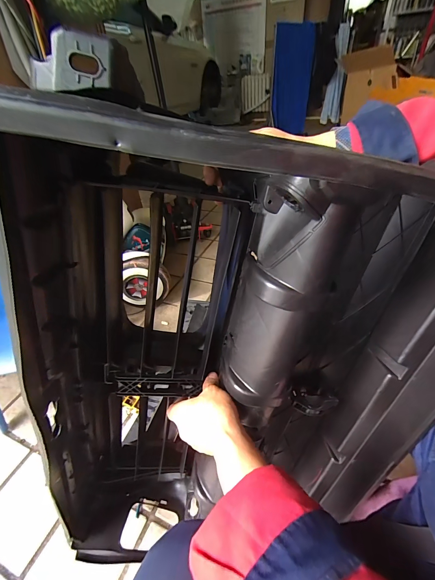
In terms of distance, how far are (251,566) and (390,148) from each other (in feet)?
1.296

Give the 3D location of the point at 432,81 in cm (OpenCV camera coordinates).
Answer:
(127.8, -123.7, 162.3)

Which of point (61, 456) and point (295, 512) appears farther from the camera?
point (61, 456)

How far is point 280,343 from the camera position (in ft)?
1.072

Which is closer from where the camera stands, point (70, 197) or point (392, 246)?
point (70, 197)

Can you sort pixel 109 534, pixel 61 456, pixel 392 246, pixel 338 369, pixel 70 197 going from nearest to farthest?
pixel 70 197, pixel 392 246, pixel 61 456, pixel 338 369, pixel 109 534

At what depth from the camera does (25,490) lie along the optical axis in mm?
755

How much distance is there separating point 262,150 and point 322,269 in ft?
0.482

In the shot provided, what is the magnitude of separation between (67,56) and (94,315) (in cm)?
30.7

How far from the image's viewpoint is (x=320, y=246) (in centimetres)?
26.4

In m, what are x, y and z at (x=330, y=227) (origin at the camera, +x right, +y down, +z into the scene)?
(0.104, -0.058, 0.252)

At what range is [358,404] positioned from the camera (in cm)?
48.6

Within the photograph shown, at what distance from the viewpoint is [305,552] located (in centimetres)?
20.3

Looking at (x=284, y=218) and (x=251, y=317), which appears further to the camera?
(x=251, y=317)

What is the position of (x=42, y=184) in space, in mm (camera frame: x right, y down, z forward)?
(-155, -94, 243)

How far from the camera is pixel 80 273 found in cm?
34.3

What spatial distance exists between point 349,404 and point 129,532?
610mm

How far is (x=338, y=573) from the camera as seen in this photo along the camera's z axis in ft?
0.630

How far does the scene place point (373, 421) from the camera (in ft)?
1.514

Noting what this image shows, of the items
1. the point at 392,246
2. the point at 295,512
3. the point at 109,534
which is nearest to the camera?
the point at 295,512

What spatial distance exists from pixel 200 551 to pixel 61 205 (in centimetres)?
34.1

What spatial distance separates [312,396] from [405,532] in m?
0.237

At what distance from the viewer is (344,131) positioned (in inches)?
12.00
